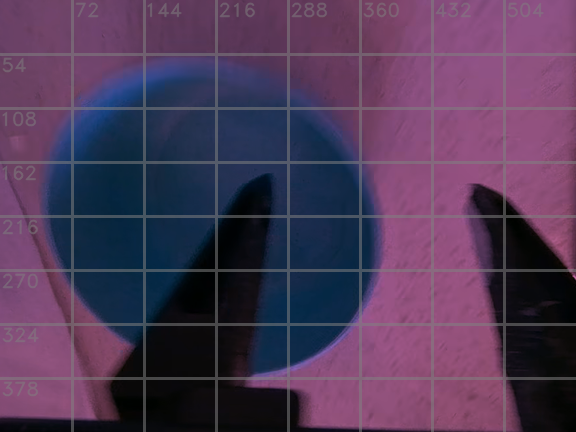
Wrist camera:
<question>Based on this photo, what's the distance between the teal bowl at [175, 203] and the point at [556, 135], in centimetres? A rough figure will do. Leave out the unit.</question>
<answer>17</answer>
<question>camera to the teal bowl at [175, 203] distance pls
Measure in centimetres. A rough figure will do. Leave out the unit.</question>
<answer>20</answer>
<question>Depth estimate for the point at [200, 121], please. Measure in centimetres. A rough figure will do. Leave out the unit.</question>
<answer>19</answer>
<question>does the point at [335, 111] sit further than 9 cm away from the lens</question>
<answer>Yes.</answer>
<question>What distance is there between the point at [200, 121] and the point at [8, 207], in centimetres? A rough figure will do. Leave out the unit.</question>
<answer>11</answer>
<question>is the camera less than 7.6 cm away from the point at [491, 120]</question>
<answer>No.</answer>
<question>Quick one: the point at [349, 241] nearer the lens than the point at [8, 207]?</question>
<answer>Yes.</answer>
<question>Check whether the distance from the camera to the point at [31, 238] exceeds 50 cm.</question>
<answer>No.</answer>
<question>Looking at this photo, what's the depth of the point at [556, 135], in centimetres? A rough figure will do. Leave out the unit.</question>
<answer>17</answer>
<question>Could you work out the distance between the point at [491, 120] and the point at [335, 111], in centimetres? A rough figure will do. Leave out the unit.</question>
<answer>7</answer>
